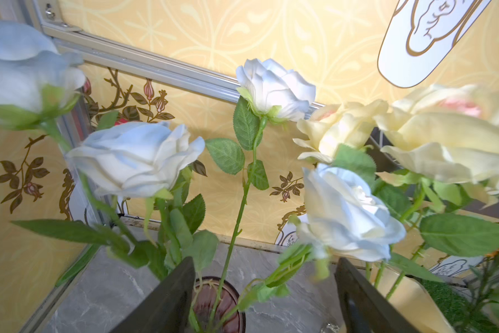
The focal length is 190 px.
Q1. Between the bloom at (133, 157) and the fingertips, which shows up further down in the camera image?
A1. The fingertips are further down in the camera image.

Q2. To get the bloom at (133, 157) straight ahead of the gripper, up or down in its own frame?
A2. To aim directly at the bloom at (133, 157), the end effector must shift, in its own frame, up.

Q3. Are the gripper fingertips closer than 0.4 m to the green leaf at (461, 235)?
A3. yes

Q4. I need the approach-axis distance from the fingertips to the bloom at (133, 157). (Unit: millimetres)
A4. The bloom at (133, 157) lies ahead of the gripper tips, along the gripper axis, by 52 mm.

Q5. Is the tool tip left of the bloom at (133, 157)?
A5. no

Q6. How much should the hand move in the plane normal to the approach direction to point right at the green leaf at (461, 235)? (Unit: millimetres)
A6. In gripper coordinates, pointing the fingers straight at the green leaf at (461, 235) calls for a shift of 158 mm right and 27 mm down.

